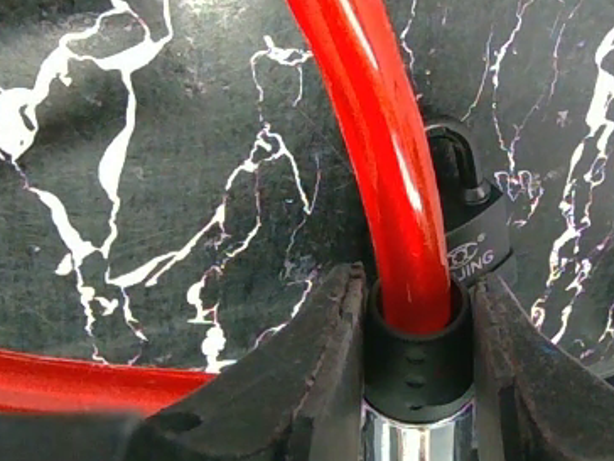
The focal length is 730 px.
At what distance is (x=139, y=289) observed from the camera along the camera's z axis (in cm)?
25.1

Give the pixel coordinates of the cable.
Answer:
(387, 122)

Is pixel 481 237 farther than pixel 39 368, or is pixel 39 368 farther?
pixel 481 237

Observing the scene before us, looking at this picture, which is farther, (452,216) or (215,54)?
(452,216)

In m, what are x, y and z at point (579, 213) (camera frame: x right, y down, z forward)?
(0.129, -0.008, 0.330)

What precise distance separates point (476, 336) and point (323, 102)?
0.433 feet

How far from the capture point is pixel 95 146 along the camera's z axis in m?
0.21

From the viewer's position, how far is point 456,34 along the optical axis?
9.50 inches

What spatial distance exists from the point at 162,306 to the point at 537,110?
0.518 ft

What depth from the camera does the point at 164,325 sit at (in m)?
0.26

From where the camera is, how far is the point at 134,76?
0.21 metres

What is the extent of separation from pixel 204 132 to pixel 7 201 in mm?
56

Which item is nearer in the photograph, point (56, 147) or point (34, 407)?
point (34, 407)

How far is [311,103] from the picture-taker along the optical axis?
23.5 centimetres

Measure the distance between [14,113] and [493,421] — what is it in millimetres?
154

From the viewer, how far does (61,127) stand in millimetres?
208

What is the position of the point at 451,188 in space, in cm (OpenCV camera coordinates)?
(5.3, -1.5, 26.3)

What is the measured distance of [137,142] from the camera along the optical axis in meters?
0.22
